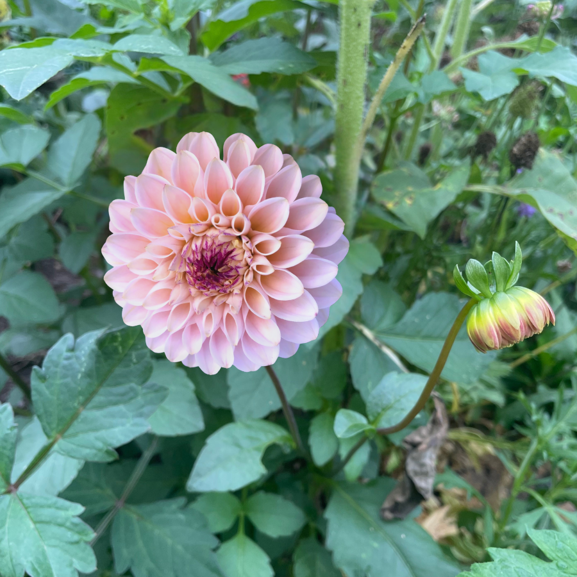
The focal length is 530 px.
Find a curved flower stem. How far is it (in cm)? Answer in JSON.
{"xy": [434, 370], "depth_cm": 21.0}
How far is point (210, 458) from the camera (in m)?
0.260
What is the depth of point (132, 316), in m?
0.211
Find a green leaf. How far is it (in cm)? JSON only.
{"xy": [95, 392], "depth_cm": 24.4}
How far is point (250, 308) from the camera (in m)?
0.207
